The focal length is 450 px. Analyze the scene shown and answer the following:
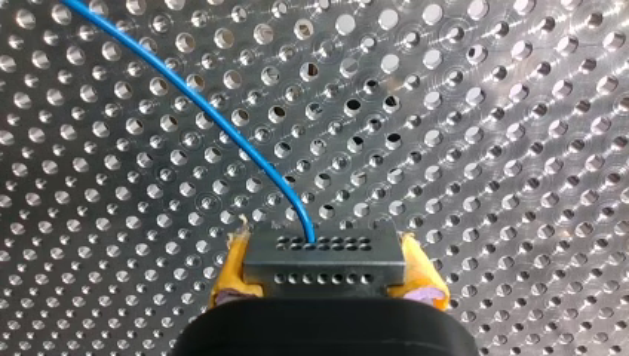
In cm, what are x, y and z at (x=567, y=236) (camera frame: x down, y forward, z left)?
(2.6, 25.1, -14.1)

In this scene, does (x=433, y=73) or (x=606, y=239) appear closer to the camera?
(x=433, y=73)

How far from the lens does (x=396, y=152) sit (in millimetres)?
239

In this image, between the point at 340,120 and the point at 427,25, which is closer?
the point at 427,25

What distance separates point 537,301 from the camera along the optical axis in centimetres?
27.3

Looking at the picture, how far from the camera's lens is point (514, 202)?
0.805 feet

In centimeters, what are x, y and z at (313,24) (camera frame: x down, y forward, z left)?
(-7.9, 21.4, 0.1)

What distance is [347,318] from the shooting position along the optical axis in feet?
0.265

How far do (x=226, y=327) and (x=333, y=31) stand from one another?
0.170 m

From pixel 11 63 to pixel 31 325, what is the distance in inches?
7.67

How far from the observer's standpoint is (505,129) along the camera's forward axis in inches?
8.97

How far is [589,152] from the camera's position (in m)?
0.228

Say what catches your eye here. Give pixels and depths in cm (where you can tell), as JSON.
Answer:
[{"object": "dark connector", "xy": [324, 266], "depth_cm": 11.2}, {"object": "blue cable", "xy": [201, 104]}]

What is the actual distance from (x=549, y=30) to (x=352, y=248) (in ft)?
0.514

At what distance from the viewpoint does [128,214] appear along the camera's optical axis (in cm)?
27.5

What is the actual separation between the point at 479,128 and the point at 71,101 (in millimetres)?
218

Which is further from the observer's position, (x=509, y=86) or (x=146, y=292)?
(x=146, y=292)

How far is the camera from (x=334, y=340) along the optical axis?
0.250 feet
